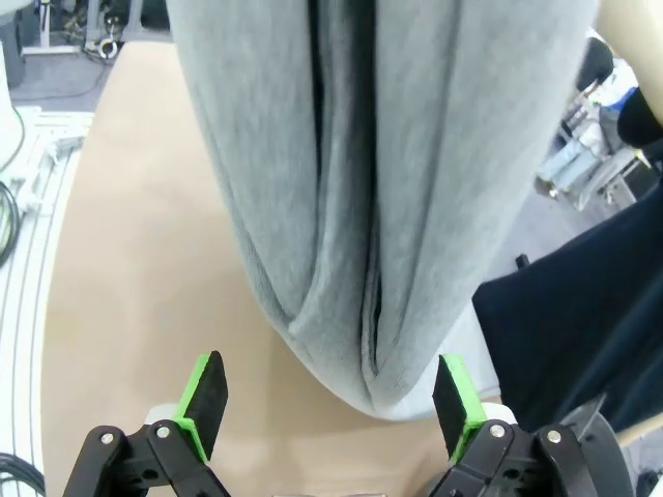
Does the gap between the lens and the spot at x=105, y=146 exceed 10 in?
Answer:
Yep.
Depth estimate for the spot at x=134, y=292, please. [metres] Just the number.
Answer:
0.375
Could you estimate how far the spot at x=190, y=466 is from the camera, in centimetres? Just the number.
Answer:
7.4
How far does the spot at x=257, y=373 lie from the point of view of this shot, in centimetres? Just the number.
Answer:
38.7
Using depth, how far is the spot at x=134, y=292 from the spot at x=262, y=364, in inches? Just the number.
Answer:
6.5
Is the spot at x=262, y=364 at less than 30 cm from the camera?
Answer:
Nope.
